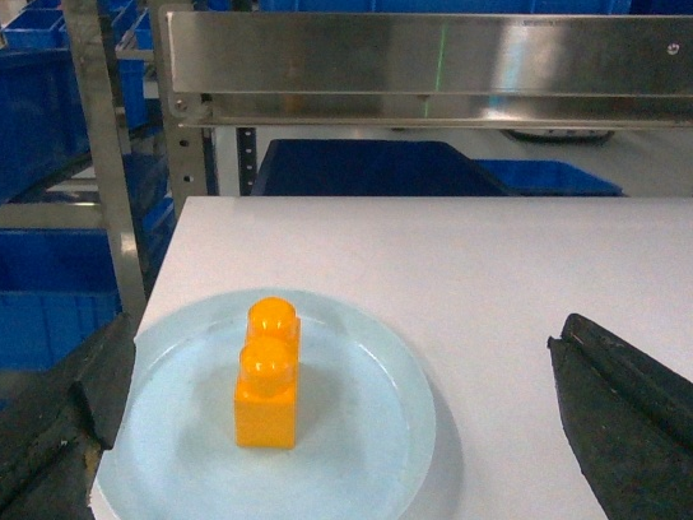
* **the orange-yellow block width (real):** 3.0 centimeters
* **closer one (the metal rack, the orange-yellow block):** The orange-yellow block
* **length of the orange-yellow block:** 7.8 centimeters
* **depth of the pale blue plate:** 28.8 centimeters
